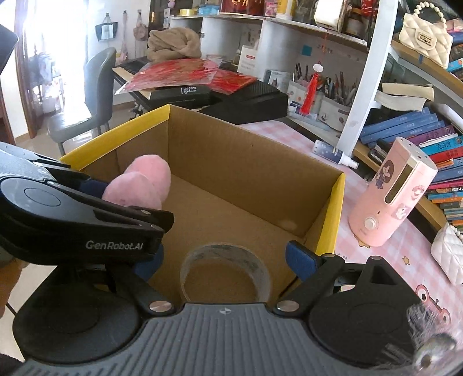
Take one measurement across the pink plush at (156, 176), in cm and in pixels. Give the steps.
Actual size ≈ 4.0 cm
Edges: (134, 159), (170, 186)
Size in the image = sqrt((170 - 134)^2 + (186 - 159)^2) = 45 px
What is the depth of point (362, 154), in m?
0.436
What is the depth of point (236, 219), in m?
0.294
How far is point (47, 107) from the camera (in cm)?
210.7
